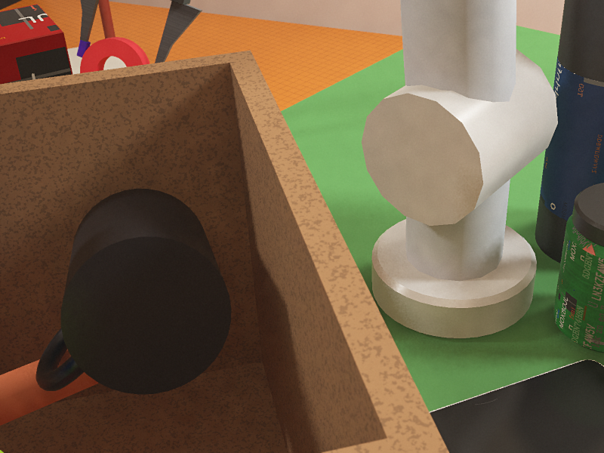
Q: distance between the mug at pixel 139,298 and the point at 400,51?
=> The distance separating the mug at pixel 139,298 and the point at 400,51 is roughly 72.5 centimeters.
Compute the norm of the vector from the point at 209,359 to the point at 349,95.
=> The Euclidean distance from the point at 209,359 to the point at 349,95 measures 58.4 centimeters.
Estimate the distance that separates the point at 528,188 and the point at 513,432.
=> The distance of the point at 528,188 from the point at 513,432 is about 30.2 centimeters.
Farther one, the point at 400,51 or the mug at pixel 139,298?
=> Of the two, the point at 400,51 and the mug at pixel 139,298, the farther is the point at 400,51.
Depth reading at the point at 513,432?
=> The estimated depth of the point at 513,432 from the camera is 48.6 centimeters.
